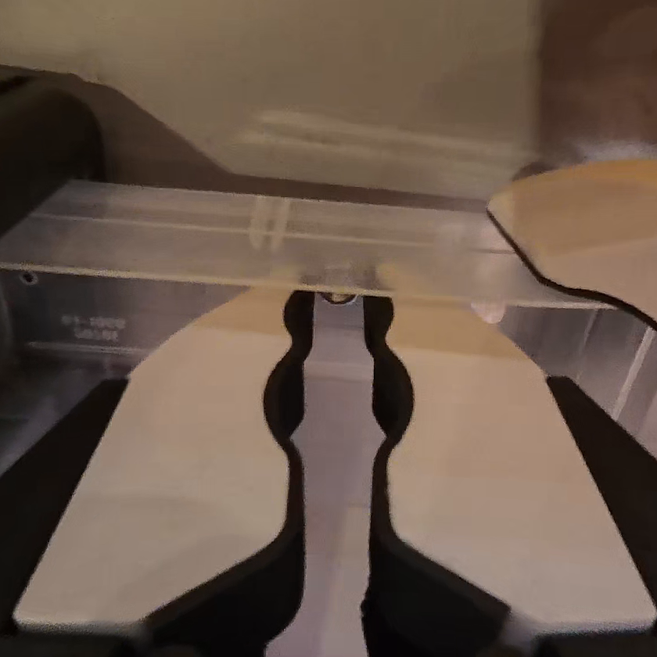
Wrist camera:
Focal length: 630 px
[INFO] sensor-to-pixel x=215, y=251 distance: 0.12 m
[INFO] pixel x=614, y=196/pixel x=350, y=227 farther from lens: pixel x=350, y=227
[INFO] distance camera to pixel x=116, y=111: 0.15 m
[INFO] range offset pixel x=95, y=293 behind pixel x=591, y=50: 0.03 m
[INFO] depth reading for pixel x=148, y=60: 0.14 m
